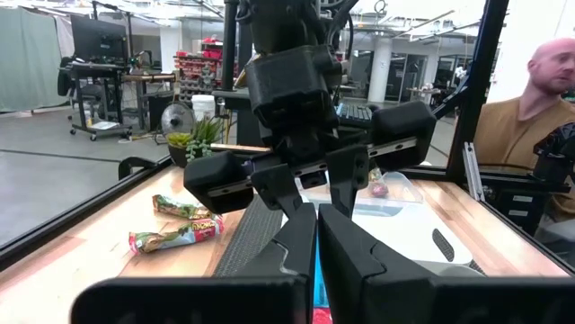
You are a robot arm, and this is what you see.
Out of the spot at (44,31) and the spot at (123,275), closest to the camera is the spot at (123,275).
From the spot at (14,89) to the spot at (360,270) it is 5.25 m.
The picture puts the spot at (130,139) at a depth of 3.60 m.
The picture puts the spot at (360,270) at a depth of 0.06 m.
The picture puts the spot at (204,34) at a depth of 4.24 m.
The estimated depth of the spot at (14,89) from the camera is 3.74 m.
